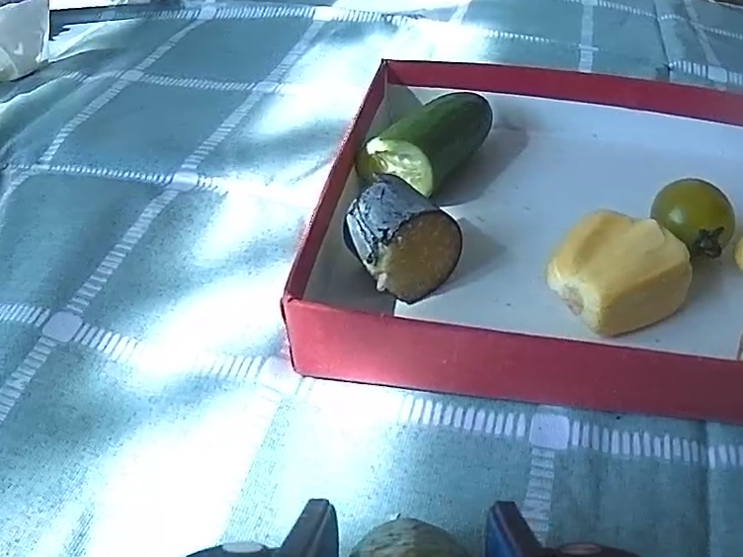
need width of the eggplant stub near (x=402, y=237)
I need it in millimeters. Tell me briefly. Approximately 45 millimeters.
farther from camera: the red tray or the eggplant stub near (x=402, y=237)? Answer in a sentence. I'd go with the red tray.
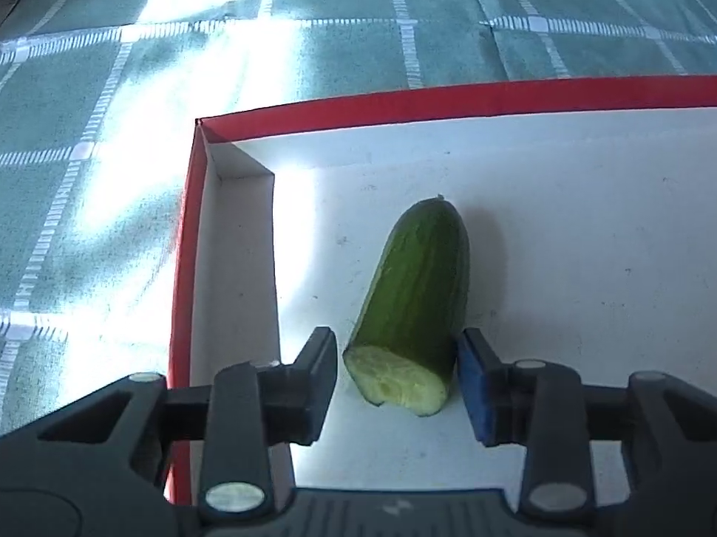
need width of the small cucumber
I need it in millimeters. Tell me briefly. Approximately 31 millimeters.
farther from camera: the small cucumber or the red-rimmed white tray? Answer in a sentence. I'd go with the red-rimmed white tray.
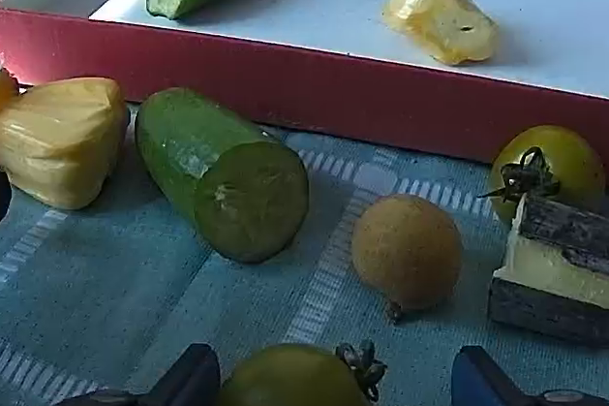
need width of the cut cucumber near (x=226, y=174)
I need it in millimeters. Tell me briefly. Approximately 31 millimeters.
